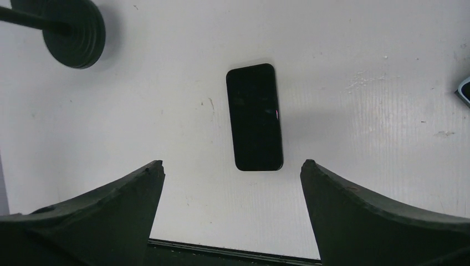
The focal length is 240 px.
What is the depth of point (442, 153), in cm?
26.4
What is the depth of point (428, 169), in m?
0.270
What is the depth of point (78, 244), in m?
0.067
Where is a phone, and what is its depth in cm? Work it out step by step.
Position in the image: (251, 91)
Edges: (249, 66), (260, 170)
Size in the image = √((260 - 249)² + (170 - 66)²) = 105 px
Actual size ≈ 14.9 cm
Distance = focal length · actual size / size in the image = 240 · 14.9 / 105 = 34.1 cm
